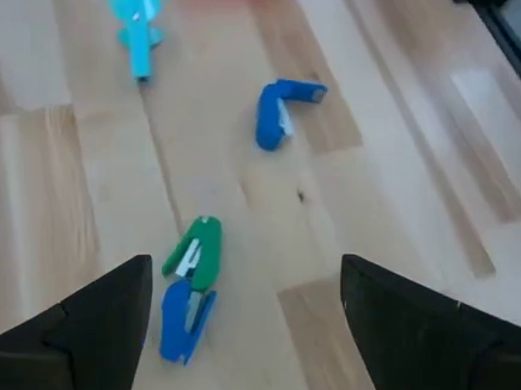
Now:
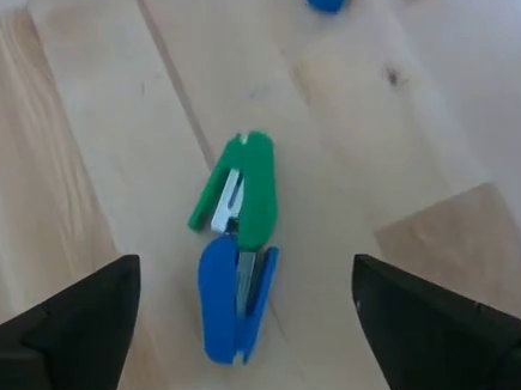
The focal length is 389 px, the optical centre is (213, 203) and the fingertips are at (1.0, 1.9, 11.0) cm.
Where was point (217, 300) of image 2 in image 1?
[172, 320]
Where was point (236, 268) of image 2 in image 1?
[188, 301]
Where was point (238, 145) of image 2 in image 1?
[201, 223]
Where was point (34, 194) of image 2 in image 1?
[54, 231]
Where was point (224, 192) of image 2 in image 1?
[187, 252]
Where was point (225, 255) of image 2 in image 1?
[182, 291]
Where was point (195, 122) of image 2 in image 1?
[174, 203]
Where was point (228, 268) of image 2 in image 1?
[182, 300]
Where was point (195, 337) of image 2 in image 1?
[152, 343]
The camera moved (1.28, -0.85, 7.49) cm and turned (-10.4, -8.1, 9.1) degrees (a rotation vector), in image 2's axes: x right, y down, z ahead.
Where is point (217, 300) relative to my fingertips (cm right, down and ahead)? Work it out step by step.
In image 1: (172, 320)
Lens distortion: small
With the camera's turn undone = (172, 320) rotated by (10.4, 8.1, -9.1) degrees = (240, 247)
Disparity in y = 247 - 300 = -53 px
Pixels from centre = 247 - 203 = 44 px
Depth = (focal length * move down - pixels from centre * move ahead) / disparity = (389 * (-0.85) - 44 * 7.49) / (-53) = (-330.65 - 329.56) / (-53) = -660.21 / (-53) = 12.5 cm
Right of the camera = (x - centre x) * depth / focal length = (217 - 213) * 12.5 / 389 = 0.1 cm
Down from the camera = (y - centre y) * depth / focal length = (300 - 203) * 12.5 / 389 = 3.1 cm
From the fingertips = (right, down, depth) - fingertips = (0.1, 3.1, 12.5) - (1.0, 1.9, 11.0) = (-0.9, 1.2, 1.5) cm
Would the fingertips close on that exact spot? maybe
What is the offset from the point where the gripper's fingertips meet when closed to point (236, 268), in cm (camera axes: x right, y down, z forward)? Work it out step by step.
In image 1: (188, 301)
Lens distortion: small
With the camera's turn undone = (188, 301) rotated by (10.4, 8.1, -9.1) degrees = (253, 227)
Disparity in y = 227 - 268 = -41 px
Pixels from centre = 227 - 203 = 24 px
Depth = (focal length * move down - pixels from centre * move ahead) / disparity = (389 * (-0.85) - 24 * 7.49) / (-41) = (-330.65 - 179.76) / (-41) = -510.41 / (-41) = 12.4 cm
Right of the camera = (x - centre x) * depth / focal length = (236 - 213) * 12.4 / 389 = 0.7 cm
Down from the camera = (y - centre y) * depth / focal length = (268 - 203) * 12.4 / 389 = 2.1 cm
From the fingertips = (right, down, depth) - fingertips = (0.7, 2.1, 12.4) - (1.0, 1.9, 11.0) = (-0.3, 0.2, 1.4) cm
Would the fingertips close on that exact spot? maybe
